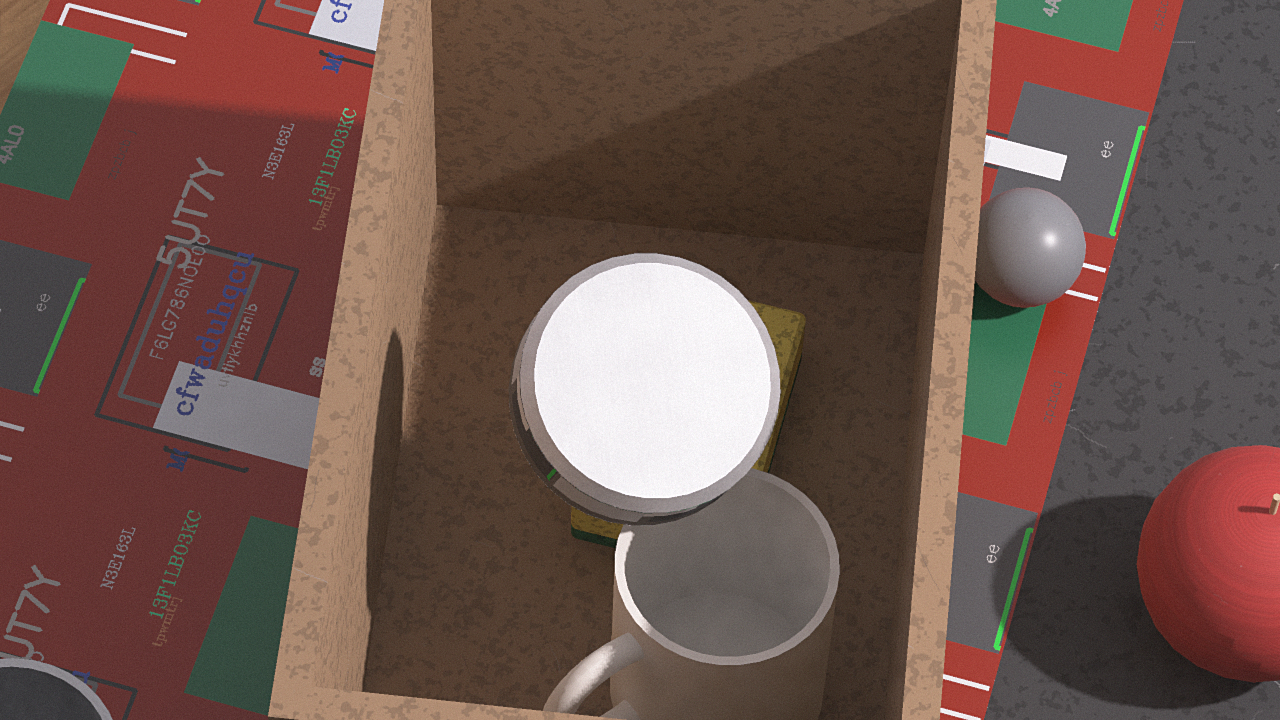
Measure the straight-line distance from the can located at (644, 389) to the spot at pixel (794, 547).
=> ~0.09m
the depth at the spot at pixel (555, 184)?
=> ~1.62m
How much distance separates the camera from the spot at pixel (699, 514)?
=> ~1.51m
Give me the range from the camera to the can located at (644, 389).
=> ~1.45m
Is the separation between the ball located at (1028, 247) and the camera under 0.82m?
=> No
